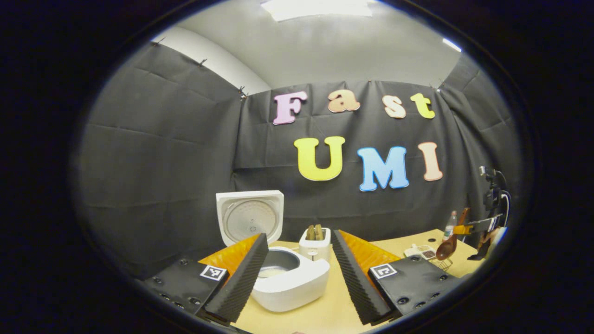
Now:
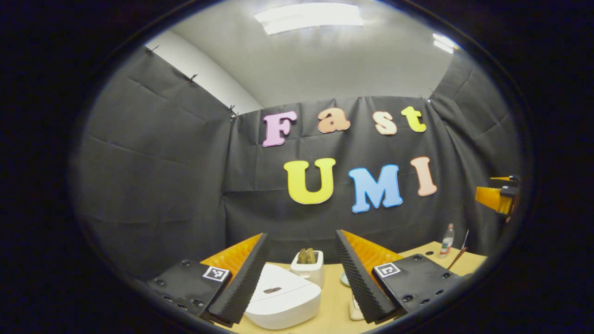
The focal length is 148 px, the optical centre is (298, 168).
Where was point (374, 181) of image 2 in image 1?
[382, 161]
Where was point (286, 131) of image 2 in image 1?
[296, 109]
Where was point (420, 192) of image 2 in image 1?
[426, 176]
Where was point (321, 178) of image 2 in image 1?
[330, 155]
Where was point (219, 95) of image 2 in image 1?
[228, 77]
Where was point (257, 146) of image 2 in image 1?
[268, 124]
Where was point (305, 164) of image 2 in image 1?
[315, 141]
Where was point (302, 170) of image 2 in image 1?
[312, 147]
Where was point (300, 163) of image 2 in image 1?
[310, 140]
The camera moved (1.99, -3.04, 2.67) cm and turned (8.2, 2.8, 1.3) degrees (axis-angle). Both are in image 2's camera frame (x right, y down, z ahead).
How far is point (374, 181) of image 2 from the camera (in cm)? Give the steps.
Match in image 1: (382, 161)
Lens distortion: too large to triangulate
Depth by eye: about 87.5 cm
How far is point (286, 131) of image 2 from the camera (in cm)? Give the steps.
Match in image 1: (296, 109)
Lens distortion: too large to triangulate
Depth by eye: about 119.2 cm
